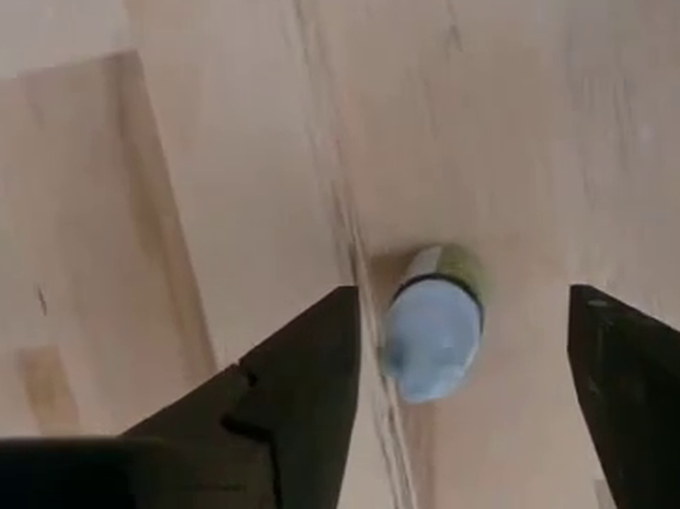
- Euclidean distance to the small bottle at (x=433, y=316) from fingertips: 7 mm
